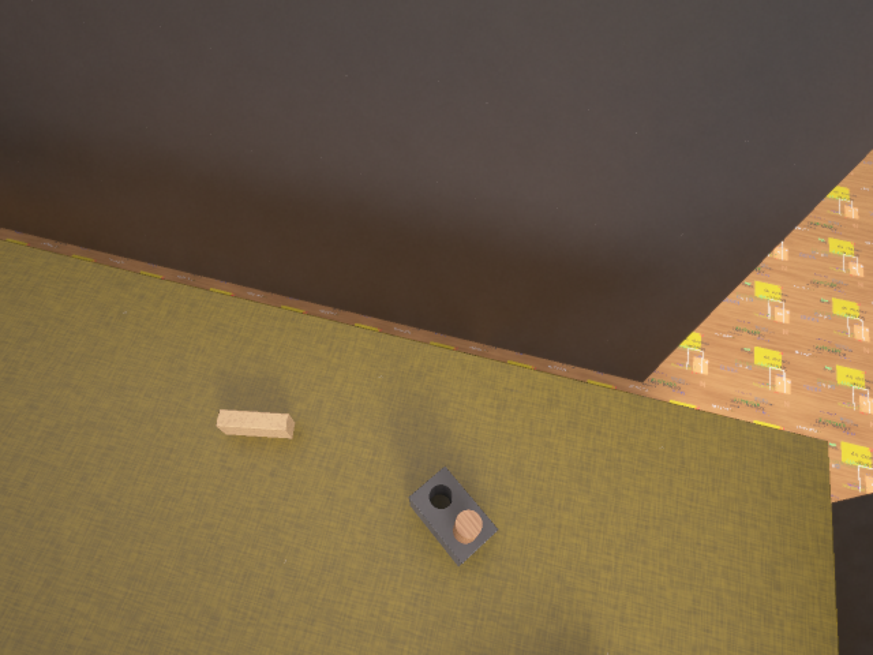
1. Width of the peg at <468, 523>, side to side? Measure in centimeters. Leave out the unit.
2.2
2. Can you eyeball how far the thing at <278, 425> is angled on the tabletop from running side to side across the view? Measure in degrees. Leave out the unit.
4
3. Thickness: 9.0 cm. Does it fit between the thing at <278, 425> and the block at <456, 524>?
Yes.
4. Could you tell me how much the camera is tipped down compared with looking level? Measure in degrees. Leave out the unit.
64
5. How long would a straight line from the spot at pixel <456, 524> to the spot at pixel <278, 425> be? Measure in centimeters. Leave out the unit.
20.9
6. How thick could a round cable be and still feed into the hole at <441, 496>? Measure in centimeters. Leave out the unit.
2.2
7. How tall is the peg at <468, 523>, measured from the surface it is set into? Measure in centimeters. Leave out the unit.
4.8
